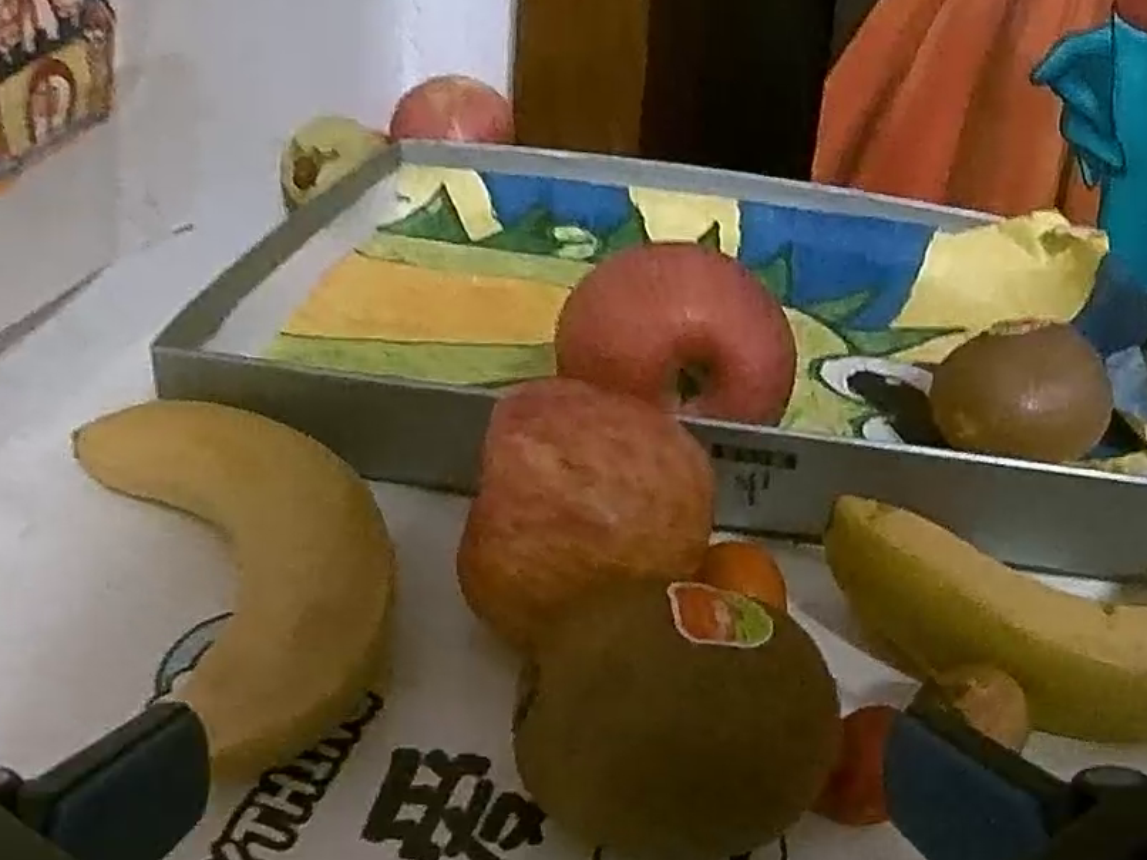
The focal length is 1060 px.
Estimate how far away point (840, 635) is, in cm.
26.9
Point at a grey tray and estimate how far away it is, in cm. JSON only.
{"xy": [1077, 521], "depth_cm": 27.4}
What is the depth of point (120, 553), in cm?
28.0
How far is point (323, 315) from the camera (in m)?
0.413
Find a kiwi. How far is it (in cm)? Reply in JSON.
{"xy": [675, 746], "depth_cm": 18.5}
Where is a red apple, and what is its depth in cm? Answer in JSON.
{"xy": [675, 328], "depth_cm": 28.5}
